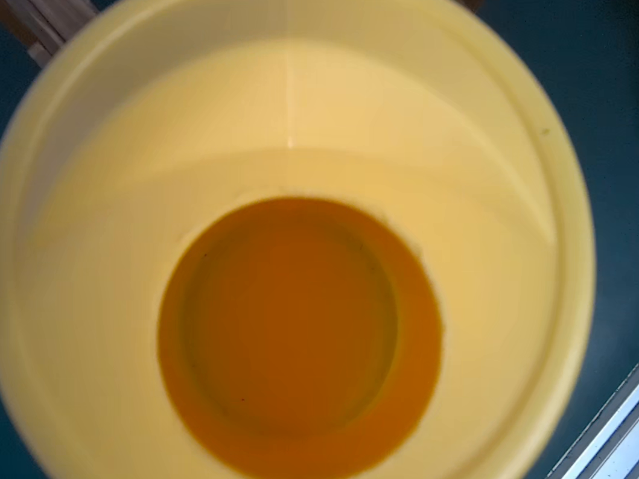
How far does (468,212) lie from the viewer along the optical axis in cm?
6.2

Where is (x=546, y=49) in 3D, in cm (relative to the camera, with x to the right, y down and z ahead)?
(20.9, -16.3, 39.3)

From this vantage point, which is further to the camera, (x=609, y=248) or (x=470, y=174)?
(x=609, y=248)

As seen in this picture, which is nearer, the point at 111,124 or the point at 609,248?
the point at 111,124

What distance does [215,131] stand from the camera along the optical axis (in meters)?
0.060

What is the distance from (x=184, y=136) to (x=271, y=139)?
1.3cm

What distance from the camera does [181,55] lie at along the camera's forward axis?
0.194 feet

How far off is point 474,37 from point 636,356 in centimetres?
41.2

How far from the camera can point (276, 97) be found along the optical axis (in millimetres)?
61

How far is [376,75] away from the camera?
62 millimetres

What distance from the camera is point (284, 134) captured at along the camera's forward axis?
6.1 centimetres

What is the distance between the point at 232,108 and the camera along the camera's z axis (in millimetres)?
61

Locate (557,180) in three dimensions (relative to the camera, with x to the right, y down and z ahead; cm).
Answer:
(3.4, -0.8, 6.0)

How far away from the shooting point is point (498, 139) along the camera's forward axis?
6.2cm

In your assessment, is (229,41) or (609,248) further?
(609,248)

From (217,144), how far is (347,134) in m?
0.020

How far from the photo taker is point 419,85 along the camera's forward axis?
0.204ft

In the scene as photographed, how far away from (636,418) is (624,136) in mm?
234

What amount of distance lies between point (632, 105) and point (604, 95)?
2.6 centimetres

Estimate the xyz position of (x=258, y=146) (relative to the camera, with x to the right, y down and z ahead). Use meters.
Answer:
(-0.009, -0.013, 0.061)
